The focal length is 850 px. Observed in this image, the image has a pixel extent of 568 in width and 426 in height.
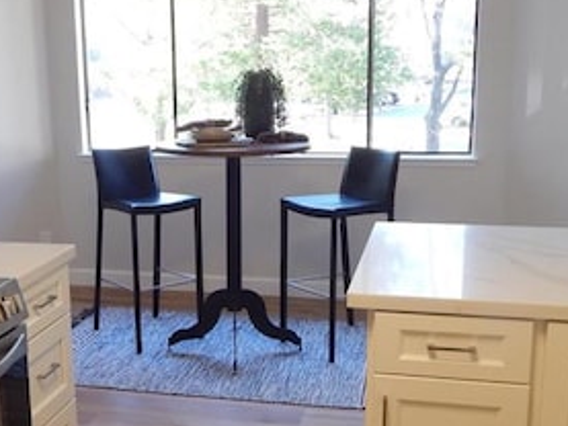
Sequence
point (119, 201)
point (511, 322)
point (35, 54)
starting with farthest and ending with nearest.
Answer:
point (35, 54) > point (119, 201) > point (511, 322)

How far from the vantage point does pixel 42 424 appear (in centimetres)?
245

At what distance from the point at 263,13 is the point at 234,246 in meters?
1.64

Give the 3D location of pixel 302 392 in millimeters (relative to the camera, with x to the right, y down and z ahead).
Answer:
(78, 798, 3777)

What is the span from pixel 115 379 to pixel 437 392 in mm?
2174

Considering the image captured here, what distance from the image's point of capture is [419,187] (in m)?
5.14

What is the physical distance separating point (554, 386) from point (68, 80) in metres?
4.06

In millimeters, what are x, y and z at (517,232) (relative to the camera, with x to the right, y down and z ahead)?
(723, 64, 2747)

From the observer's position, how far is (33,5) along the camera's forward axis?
5.18 meters

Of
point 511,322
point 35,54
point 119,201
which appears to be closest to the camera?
point 511,322

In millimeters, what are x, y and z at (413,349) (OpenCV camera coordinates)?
(309, 332, 2090)

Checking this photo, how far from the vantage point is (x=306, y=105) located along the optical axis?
5255mm

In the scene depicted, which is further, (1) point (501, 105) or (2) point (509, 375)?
(1) point (501, 105)

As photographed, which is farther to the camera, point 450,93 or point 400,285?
point 450,93

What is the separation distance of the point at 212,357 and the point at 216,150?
1047mm

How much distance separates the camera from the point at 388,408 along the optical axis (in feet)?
6.96

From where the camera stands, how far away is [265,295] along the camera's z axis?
5271 millimetres

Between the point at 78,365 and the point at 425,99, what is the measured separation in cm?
254

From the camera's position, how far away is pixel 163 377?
155 inches

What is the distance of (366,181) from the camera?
4.55 m

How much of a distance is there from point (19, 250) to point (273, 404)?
5.00 feet

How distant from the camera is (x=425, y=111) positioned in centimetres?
516

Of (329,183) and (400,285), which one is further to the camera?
(329,183)
